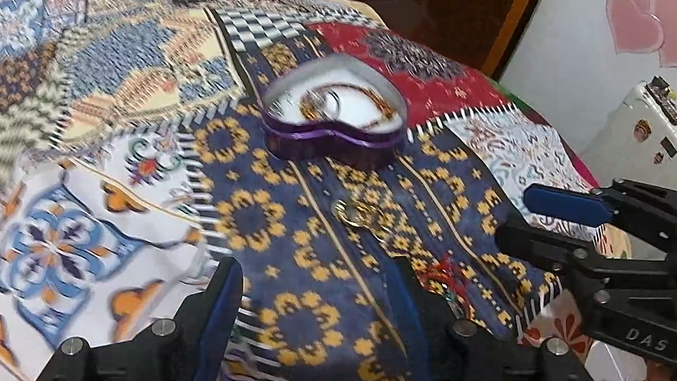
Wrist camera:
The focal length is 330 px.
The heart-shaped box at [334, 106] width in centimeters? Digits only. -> 9.8
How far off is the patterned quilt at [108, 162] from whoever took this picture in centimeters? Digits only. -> 20.4
